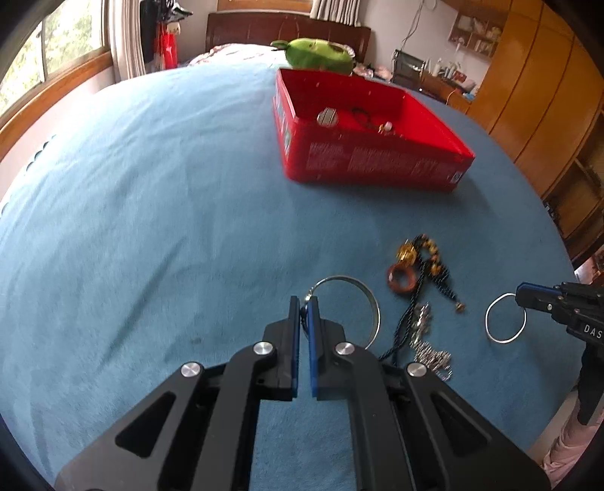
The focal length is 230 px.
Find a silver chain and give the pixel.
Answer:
(430, 353)

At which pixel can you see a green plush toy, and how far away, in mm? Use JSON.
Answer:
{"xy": [319, 54], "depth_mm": 424}

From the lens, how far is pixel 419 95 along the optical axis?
23.66 inches

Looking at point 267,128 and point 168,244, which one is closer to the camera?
point 168,244

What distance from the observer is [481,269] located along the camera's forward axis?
213 mm

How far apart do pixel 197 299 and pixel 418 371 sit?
0.145 metres

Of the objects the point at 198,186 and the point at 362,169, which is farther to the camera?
the point at 362,169

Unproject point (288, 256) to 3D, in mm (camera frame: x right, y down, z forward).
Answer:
(-12, 7, 183)

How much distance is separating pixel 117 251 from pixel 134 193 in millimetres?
71

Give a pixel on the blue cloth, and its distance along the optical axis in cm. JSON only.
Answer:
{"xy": [150, 226], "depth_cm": 17.5}

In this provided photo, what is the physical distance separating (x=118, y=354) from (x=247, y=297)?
0.113 meters

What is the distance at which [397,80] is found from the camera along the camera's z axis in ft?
6.019

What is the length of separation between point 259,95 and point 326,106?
12.5cm

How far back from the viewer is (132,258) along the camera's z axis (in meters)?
0.156

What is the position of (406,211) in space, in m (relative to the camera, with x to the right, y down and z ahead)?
(0.115, -0.041, 0.238)

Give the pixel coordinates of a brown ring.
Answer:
(401,278)

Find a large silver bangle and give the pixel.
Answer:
(372, 302)

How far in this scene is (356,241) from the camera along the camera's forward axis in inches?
7.96

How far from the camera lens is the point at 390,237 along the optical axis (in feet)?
0.697

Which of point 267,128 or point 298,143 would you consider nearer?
point 298,143

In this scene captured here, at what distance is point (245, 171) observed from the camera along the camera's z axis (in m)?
0.230

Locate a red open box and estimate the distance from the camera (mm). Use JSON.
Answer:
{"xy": [372, 162], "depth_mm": 222}

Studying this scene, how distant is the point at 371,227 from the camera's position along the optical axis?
214mm
